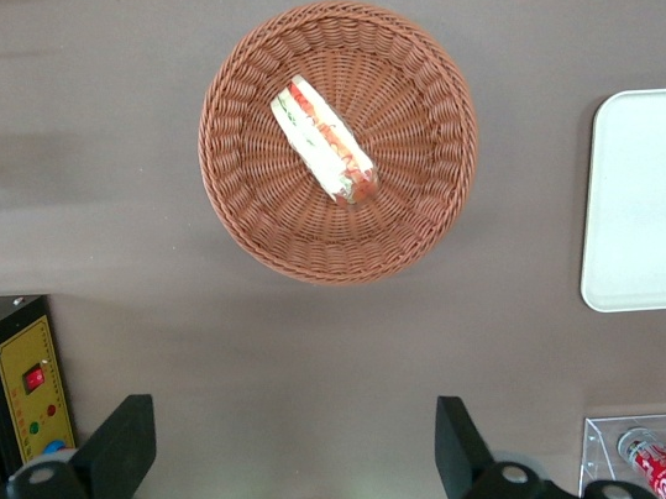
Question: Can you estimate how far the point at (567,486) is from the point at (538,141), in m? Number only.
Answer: 0.488

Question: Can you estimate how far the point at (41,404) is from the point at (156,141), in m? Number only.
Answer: 0.348

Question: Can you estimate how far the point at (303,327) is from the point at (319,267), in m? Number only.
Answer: 0.106

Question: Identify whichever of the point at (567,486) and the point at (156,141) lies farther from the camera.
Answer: point at (567,486)

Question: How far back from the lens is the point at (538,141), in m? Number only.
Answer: 0.554

